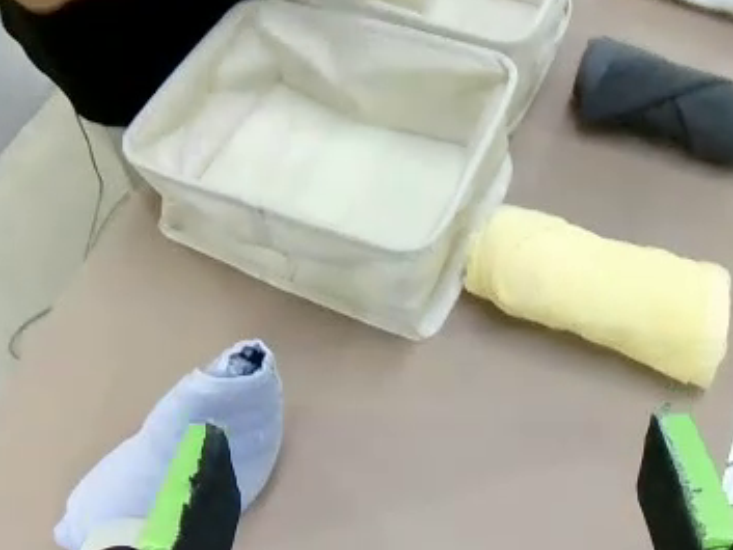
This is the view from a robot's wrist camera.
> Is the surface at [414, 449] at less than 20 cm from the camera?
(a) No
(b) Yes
(a) No
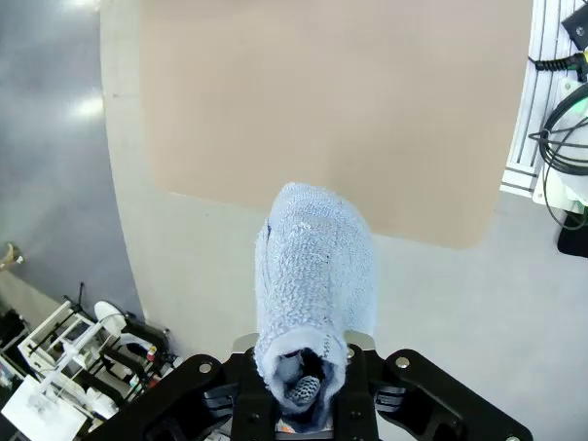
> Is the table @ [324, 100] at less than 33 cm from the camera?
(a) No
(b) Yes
(a) No
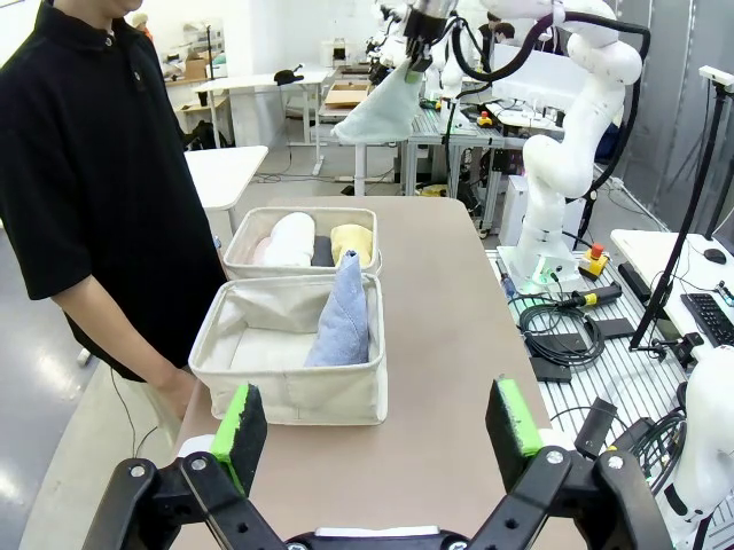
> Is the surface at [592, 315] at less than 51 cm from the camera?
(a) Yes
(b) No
(b) No
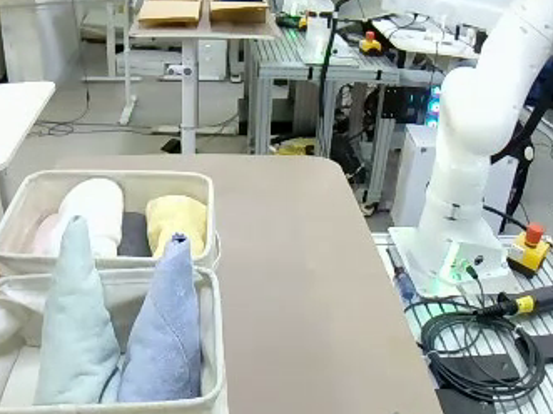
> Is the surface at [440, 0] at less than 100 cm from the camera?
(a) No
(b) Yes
(a) No
